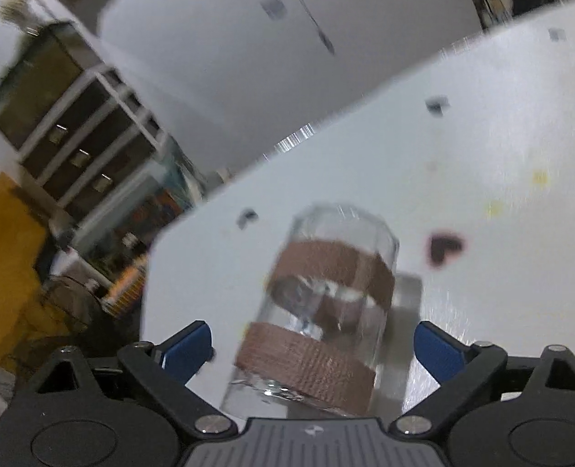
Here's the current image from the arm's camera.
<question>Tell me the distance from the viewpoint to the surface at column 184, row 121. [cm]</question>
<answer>93 cm</answer>
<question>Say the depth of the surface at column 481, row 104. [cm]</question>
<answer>28 cm</answer>
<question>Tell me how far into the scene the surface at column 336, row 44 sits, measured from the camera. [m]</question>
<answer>0.88 m</answer>
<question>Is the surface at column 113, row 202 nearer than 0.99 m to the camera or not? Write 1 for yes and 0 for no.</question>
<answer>1</answer>
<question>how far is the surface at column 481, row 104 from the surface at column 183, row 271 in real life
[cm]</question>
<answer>36 cm</answer>
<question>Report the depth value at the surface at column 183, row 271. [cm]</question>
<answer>37 cm</answer>
